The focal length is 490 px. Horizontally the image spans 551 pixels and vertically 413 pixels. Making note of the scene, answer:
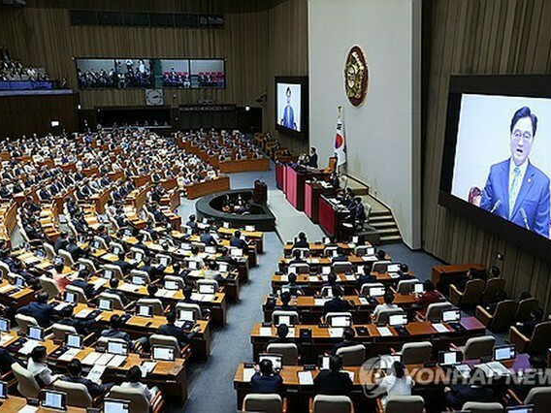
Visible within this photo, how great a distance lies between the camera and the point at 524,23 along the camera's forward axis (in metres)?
10.3

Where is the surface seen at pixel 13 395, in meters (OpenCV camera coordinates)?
(-4.01, 2.88, 7.53)

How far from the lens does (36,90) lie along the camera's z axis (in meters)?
31.9

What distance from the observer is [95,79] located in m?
36.1

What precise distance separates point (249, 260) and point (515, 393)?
8.30m

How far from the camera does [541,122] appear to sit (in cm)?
942

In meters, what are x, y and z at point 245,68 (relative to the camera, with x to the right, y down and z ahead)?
(-2.29, -10.70, 38.18)

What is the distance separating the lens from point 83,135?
32.4 meters

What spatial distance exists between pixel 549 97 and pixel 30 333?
33.4 ft

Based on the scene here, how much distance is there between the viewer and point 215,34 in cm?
3746

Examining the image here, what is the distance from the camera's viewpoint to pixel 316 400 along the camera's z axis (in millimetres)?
5982

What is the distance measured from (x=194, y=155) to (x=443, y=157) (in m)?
17.9

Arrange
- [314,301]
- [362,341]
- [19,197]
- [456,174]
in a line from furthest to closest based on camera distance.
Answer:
[19,197] > [456,174] > [314,301] > [362,341]

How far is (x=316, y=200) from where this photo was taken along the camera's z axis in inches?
673

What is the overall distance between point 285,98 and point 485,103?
19.2 meters

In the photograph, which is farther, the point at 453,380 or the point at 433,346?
the point at 433,346

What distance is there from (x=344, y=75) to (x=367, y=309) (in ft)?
41.0

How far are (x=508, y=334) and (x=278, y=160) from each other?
66.9 ft

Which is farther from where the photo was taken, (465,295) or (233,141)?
(233,141)

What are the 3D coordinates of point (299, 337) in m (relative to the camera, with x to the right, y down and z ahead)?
(0.39, 2.18, 8.18)

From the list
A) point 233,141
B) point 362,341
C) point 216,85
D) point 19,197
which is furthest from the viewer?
point 216,85

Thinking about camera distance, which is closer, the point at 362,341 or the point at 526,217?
the point at 362,341

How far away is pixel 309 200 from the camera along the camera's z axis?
17581mm
